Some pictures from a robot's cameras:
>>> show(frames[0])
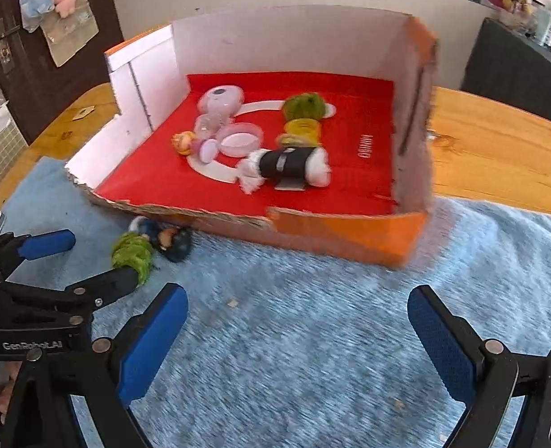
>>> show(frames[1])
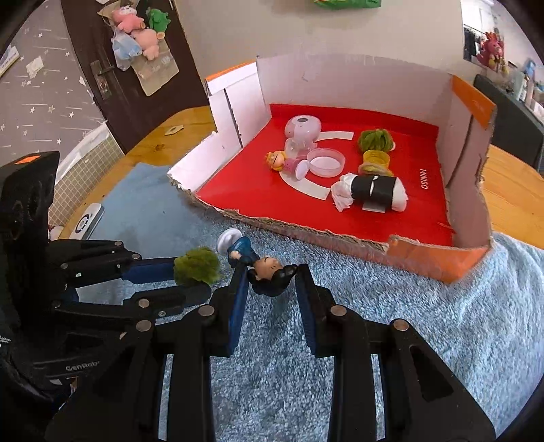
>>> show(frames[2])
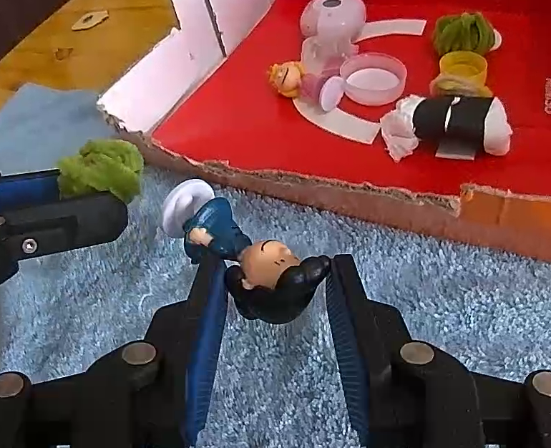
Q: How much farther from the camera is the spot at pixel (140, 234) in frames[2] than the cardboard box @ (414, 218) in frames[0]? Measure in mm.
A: 120mm
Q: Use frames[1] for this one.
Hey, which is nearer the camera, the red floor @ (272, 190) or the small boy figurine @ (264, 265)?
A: the small boy figurine
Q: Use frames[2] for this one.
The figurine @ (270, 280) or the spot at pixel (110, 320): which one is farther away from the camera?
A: the spot at pixel (110, 320)
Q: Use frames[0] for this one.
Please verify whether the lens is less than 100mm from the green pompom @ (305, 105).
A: no
